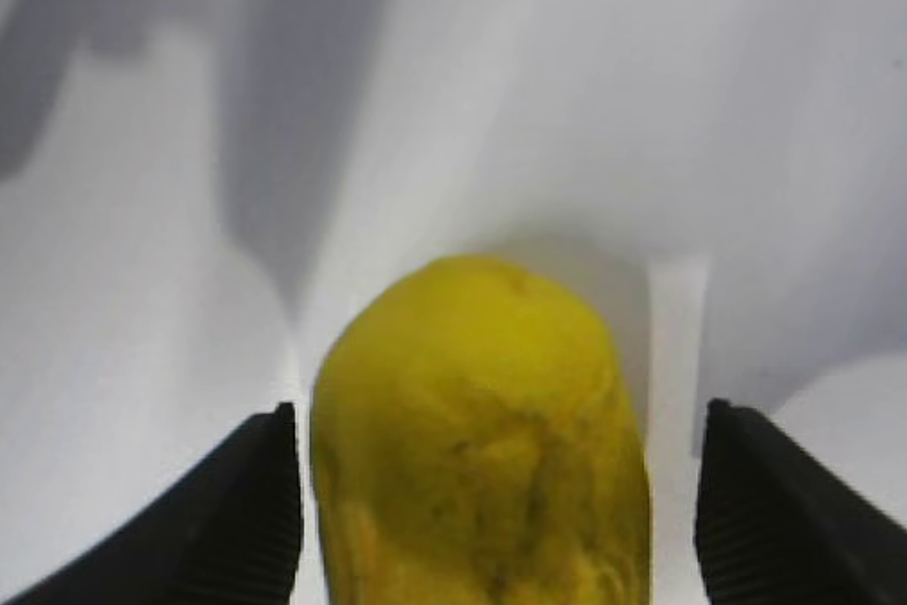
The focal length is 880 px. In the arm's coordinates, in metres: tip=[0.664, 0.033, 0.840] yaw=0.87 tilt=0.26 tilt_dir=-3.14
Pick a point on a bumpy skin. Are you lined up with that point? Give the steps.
Bumpy skin: at (483, 507)
Going straight down, the gripper lands at: (494, 470)
Offset right in the image ~ 0.001 m
Offset up in the image ~ 0.002 m
Image right, in the arm's axes = (cos(yaw), sin(yaw)) = (cos(0.87), sin(0.87)) = (0.645, 0.764)
Image up, in the arm's axes = (-sin(yaw), cos(yaw)) = (-0.764, 0.645)
Move = offset right * image right + offset up * image up = 0.001 * (0.645, 0.764) + 0.002 * (-0.764, 0.645) = (-0.001, 0.002) m
Target = tip + move = (0.664, 0.033) + (-0.001, 0.002) = (0.663, 0.035) m
Length of the move = sqrt((-0.001)**2 + 0.002**2) = 0.002 m
Lined up (within 0.02 m)? 0.002 < 0.02, so yes
